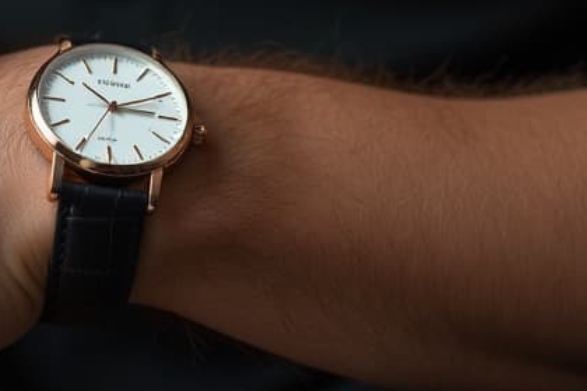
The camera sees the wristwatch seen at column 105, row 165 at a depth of 21 in.
